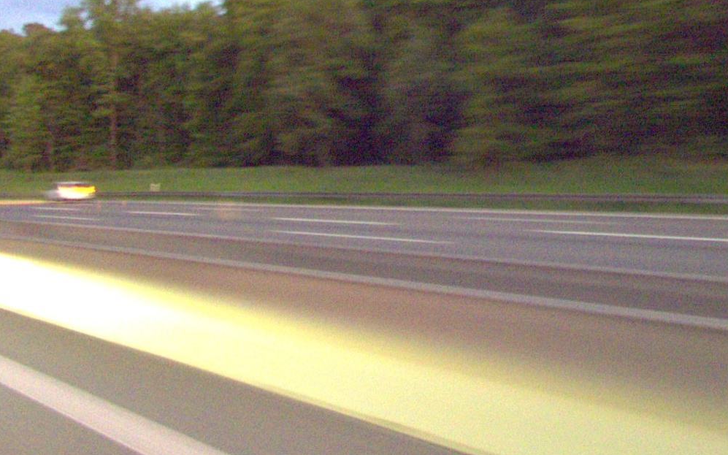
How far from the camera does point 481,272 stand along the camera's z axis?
11120 mm

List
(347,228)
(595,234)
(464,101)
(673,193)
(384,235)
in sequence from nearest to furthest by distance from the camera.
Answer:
(595,234) → (384,235) → (347,228) → (673,193) → (464,101)

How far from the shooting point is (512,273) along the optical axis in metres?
10.9

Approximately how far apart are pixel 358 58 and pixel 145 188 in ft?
75.8

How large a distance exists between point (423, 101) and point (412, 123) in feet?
10.2

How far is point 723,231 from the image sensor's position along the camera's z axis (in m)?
17.3

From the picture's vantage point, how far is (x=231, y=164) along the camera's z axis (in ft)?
248

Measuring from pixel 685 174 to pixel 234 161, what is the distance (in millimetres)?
48153

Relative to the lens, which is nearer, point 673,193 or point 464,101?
point 673,193

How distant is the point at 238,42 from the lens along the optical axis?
227ft

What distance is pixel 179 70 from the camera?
7987cm

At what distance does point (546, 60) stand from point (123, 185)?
1810 inches

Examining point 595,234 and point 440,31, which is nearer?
point 595,234

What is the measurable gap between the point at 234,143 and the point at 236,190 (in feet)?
63.7

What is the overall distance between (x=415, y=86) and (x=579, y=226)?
25.9m

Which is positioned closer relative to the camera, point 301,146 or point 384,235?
point 384,235

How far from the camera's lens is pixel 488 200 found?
1408 inches

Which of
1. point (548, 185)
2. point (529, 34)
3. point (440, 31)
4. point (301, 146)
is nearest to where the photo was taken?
point (548, 185)

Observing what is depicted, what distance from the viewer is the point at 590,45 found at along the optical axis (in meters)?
34.3

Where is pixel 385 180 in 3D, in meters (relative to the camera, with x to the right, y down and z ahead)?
(1.42, -2.91, 46.30)

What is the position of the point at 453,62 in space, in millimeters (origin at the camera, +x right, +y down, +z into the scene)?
(6271, -11235, 50094)

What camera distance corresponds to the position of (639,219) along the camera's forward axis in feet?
74.5

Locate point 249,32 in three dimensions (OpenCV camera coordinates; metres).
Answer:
(-9.79, -16.41, 63.68)
